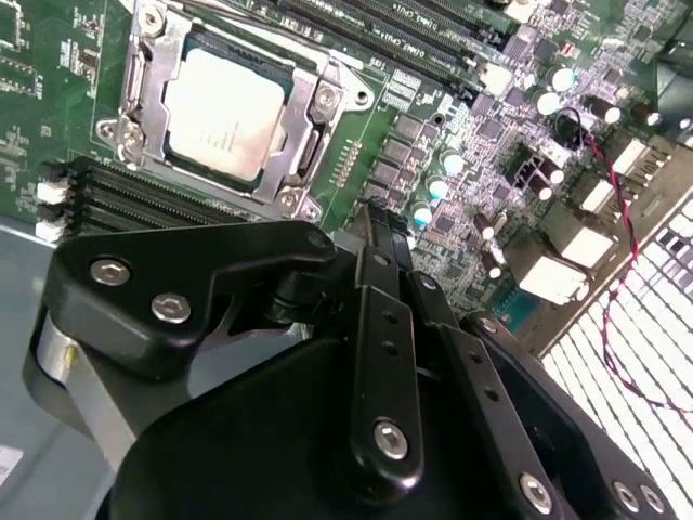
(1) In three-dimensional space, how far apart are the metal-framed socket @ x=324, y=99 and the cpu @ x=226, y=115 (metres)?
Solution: About 0.039 m
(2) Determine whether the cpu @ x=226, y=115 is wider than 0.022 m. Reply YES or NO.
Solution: YES
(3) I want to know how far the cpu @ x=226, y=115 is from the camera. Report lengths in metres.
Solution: About 0.169 m
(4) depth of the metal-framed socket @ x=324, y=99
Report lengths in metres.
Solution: About 0.167 m
